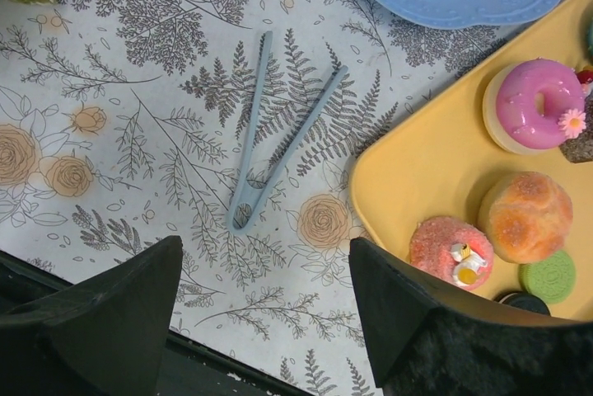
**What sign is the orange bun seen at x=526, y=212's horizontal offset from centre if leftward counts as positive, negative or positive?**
Negative.

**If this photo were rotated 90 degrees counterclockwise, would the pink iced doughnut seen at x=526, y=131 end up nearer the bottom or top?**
Top.

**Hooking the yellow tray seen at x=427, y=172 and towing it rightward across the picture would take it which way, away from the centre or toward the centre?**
Away from the centre.

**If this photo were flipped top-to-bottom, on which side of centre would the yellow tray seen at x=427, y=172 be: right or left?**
Right.

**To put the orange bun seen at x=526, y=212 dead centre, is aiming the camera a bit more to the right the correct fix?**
Yes.

